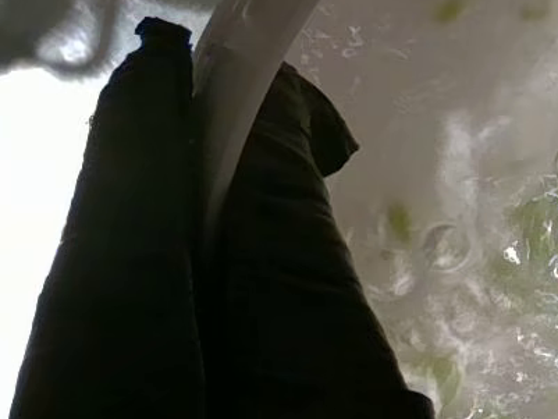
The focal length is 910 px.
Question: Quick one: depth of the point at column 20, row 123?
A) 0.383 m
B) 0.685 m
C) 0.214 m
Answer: A

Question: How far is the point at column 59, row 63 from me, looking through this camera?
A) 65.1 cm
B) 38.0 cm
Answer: B

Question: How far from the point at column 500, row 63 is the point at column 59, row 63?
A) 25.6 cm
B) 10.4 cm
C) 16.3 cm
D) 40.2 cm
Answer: A

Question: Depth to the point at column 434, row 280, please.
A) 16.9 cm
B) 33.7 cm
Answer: A

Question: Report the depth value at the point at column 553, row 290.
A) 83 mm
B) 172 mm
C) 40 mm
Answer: B

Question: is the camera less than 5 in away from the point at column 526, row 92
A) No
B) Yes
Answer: A

